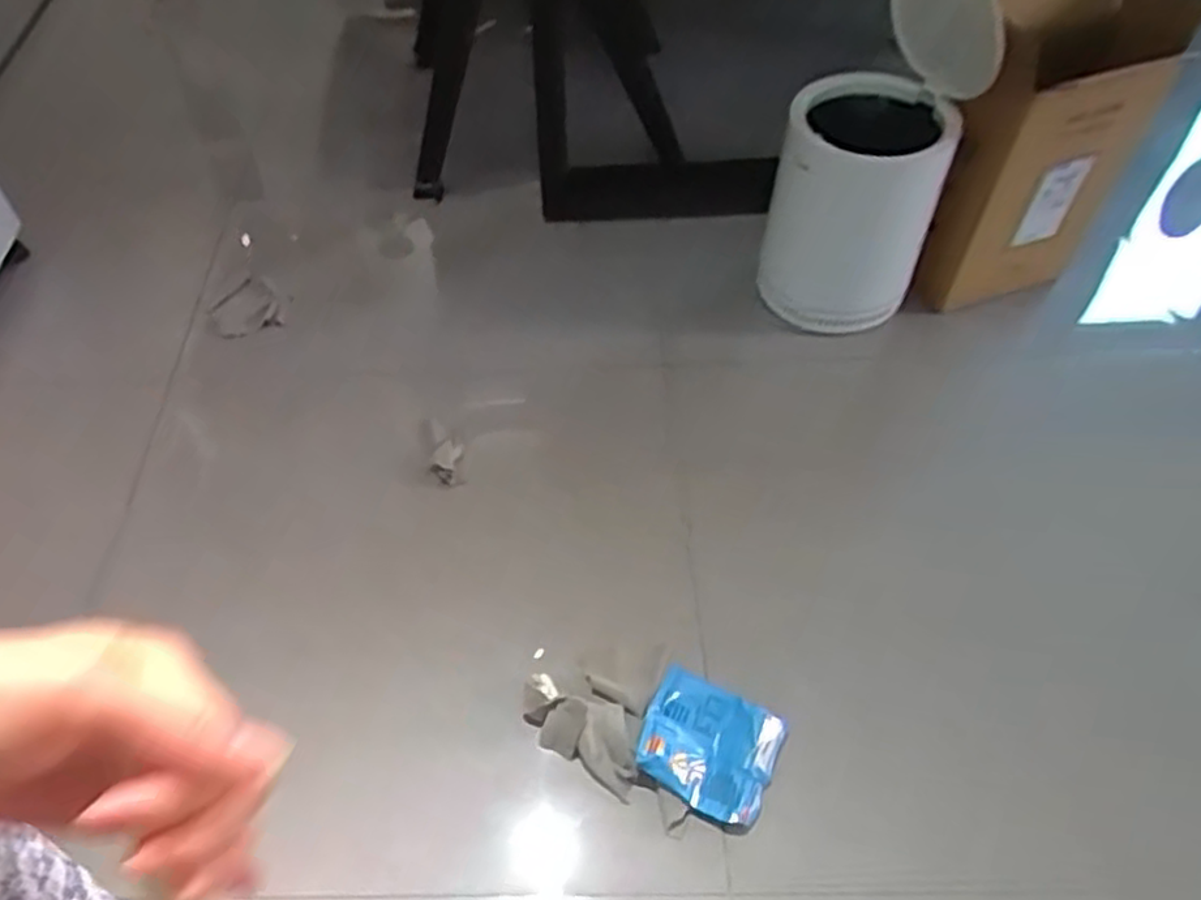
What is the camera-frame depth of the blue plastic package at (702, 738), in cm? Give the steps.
Edge pixels: (643, 718), (770, 781)
Real span across the line of sight ≈ 16.4 cm
Span in the image = √((770 - 643)² + (781 - 718)²) = 142 px
Focal length ≈ 860 px
Depth = focal length · real span / span in the image = 860 · 16.4 / 142 = 99.3 cm
